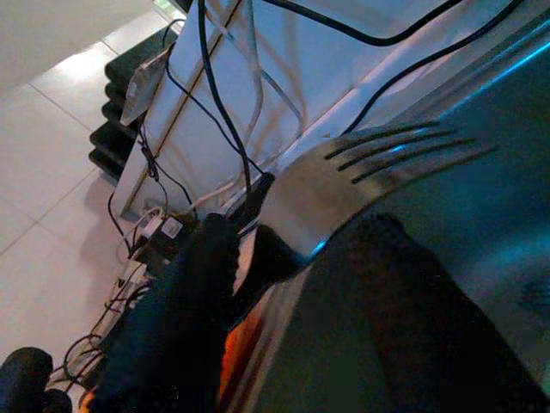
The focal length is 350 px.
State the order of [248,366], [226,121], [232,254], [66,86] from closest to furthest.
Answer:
[232,254] → [248,366] → [226,121] → [66,86]

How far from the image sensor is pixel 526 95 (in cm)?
24.0

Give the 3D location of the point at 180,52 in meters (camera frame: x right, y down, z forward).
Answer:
(-0.119, -0.191, 0.430)

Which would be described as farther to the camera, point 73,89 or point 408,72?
point 73,89

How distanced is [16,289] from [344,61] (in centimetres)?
78.8

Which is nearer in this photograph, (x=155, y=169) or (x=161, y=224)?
(x=155, y=169)

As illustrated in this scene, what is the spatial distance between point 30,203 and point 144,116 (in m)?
0.451

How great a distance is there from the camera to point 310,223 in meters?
0.092

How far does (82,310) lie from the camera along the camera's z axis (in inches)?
30.19

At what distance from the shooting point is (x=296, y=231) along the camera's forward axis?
3.69 inches

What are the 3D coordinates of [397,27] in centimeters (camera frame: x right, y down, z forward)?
(11.6, -16.8, 32.3)

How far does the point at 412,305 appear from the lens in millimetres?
72

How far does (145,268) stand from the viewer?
2.350ft

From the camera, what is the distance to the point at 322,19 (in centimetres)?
27.0

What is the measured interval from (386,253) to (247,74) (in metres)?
0.386

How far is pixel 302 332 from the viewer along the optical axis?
26.9 centimetres

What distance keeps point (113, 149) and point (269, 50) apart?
500mm

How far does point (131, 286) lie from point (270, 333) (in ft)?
1.911

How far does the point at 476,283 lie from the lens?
0.328 metres

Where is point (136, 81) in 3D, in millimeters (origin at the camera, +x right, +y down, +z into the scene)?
(-179, -159, 442)

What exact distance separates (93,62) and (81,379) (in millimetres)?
830

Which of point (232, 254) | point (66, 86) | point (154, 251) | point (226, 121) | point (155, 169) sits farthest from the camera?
point (66, 86)

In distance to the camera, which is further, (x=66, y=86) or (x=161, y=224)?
(x=66, y=86)
